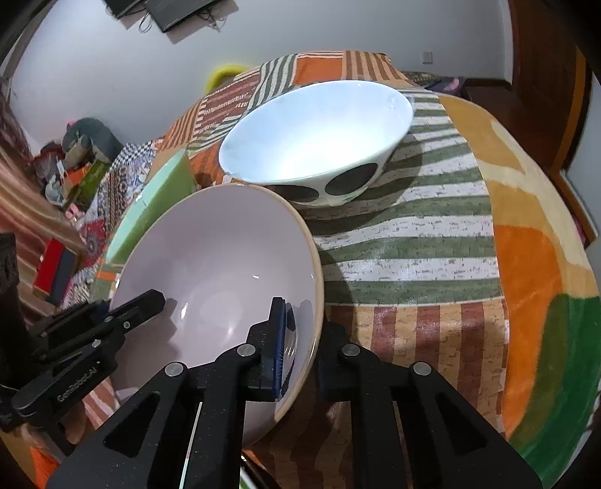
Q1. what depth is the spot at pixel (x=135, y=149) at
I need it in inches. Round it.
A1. That's 29 inches.

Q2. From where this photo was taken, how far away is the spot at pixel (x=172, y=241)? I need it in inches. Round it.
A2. Estimated at 6 inches.

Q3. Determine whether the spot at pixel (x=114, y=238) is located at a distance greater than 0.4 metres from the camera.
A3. No

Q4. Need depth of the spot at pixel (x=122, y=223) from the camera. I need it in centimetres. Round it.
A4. I'd say 24 centimetres.

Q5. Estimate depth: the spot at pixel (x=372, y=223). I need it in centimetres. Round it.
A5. Close to 14 centimetres.

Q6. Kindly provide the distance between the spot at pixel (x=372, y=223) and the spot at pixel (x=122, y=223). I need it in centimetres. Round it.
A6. Best guess: 28 centimetres.

